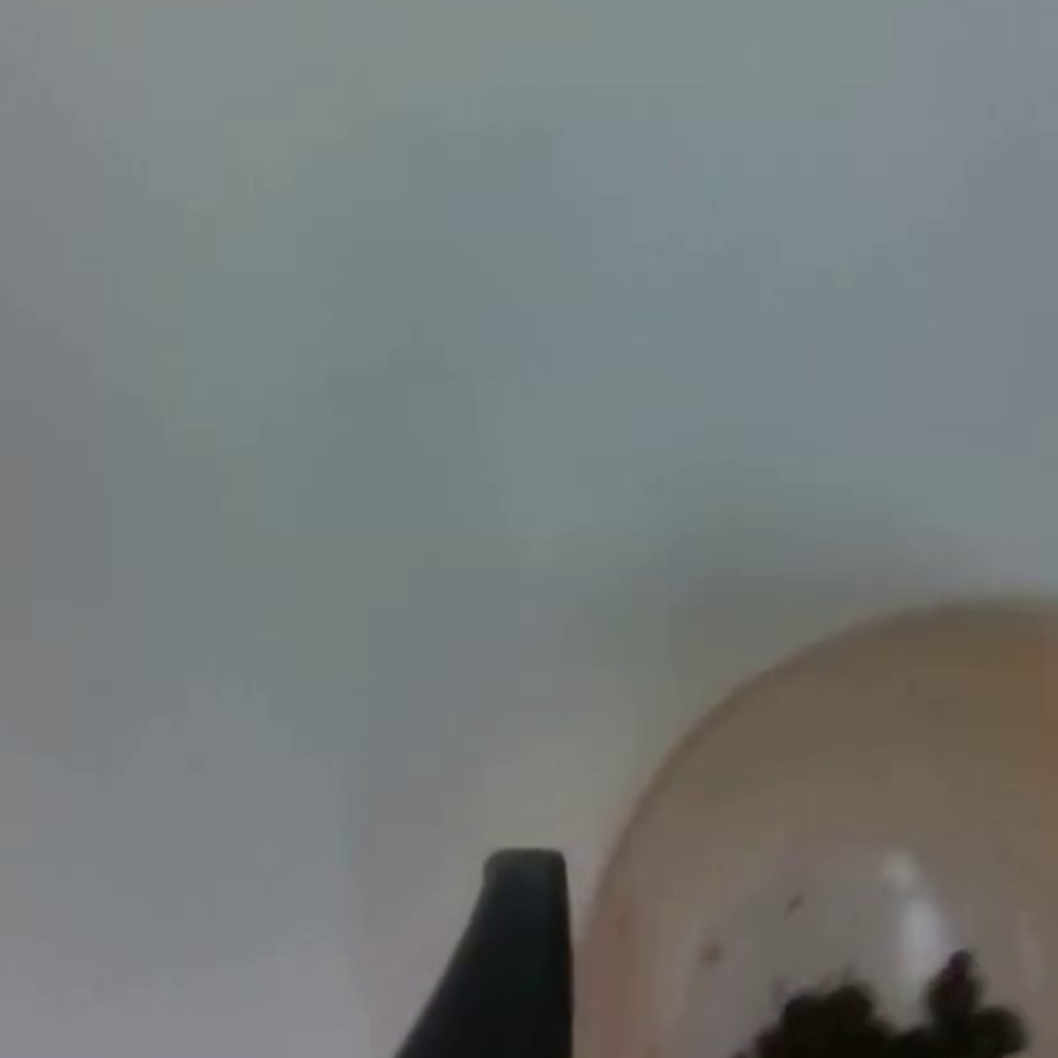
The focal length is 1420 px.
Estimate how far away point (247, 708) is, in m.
0.272
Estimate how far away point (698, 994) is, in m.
0.274
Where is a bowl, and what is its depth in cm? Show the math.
Location: (947, 787)
Edges: (899, 617), (899, 1026)
Apparent span = 1026 - 617 = 409 px
Actual span ≈ 8.1 cm
Depth = focal length · actual span / apparent span = 1420 · 8.1 / 409 = 28.1 cm
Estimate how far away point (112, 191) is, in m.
0.285
